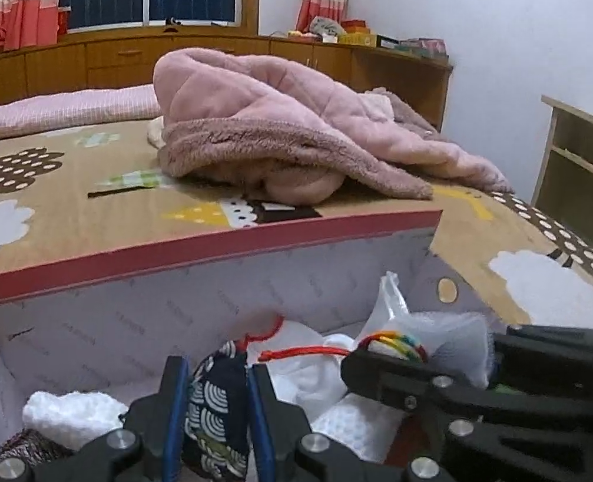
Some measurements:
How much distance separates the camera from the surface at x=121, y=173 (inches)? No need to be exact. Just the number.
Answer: 19
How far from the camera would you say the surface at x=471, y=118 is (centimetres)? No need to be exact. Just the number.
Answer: 172
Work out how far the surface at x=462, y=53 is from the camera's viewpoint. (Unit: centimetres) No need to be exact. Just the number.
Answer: 166
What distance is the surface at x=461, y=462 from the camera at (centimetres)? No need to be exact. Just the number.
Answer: 7
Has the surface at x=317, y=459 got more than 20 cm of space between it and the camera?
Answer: No.
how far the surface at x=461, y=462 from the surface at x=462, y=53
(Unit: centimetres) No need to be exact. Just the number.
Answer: 213
